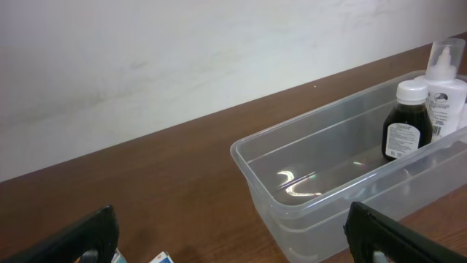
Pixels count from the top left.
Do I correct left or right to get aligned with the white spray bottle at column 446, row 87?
Right
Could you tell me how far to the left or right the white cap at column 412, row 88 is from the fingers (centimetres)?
21.1 centimetres to the right
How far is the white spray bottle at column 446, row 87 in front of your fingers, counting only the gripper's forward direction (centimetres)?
22.4 centimetres
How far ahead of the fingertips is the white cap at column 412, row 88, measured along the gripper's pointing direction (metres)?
0.201 metres
